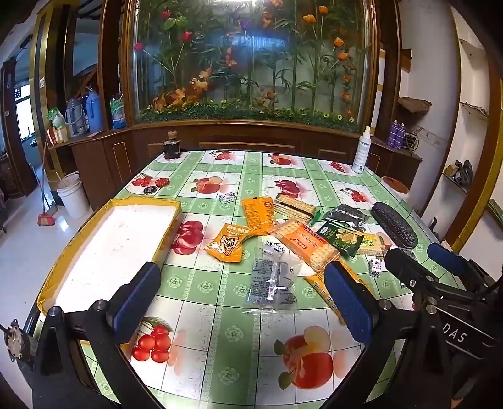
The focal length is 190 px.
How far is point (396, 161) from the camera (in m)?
1.11
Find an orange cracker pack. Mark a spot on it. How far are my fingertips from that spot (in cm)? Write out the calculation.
Where the fingertips would meet: at (241, 257), depth ≈ 13.1 cm
Orange cracker pack: at (259, 210), depth ≈ 37.2 cm
Forward = object depth - fingertip depth = 37.2 - 13.1 = 24.1 cm
Right of the fingertips ≈ 3.4 cm
Down from the fingertips ≈ -2.6 cm
Straight-line distance = √(forward² + right² + down²) = √(24.1² + 3.4² + (-2.6)²) = 24.5 cm
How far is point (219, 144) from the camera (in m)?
1.30
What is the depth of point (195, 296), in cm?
24.5
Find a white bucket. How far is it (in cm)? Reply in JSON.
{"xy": [79, 205], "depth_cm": 138.3}
